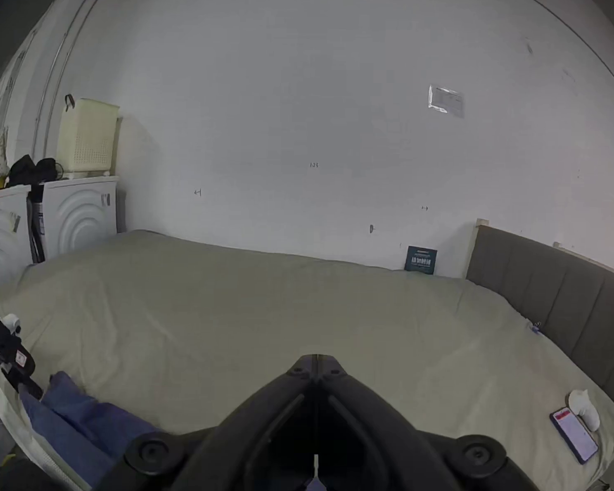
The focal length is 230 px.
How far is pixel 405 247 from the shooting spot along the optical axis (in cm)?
117.6

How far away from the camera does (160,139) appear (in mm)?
1184

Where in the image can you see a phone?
(574,432)

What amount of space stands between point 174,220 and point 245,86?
0.873 meters

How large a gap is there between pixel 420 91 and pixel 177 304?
1.426 meters

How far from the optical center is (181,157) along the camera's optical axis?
47.12 inches

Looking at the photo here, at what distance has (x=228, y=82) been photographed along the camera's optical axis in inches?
42.54

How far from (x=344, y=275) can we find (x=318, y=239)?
308mm

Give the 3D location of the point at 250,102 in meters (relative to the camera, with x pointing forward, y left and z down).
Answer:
(1.097, 0.311, -0.770)

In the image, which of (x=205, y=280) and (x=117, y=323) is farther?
(x=205, y=280)

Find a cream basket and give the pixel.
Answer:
[86,137]

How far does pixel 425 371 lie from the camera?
408 mm

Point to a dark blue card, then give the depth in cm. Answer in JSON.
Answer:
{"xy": [420, 257], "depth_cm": 117.5}

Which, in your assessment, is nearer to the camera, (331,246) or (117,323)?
(117,323)

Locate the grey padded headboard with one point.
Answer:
(577, 314)

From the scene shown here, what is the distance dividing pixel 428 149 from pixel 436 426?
119.6 cm

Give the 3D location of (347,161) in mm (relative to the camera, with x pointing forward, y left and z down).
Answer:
(1117, -198, -421)

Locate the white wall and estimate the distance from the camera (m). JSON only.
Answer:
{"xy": [311, 88], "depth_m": 1.052}

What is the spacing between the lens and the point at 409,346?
1.619 feet

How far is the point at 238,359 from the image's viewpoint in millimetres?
410

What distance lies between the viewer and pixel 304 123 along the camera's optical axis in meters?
1.097

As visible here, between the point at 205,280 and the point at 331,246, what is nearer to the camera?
the point at 205,280
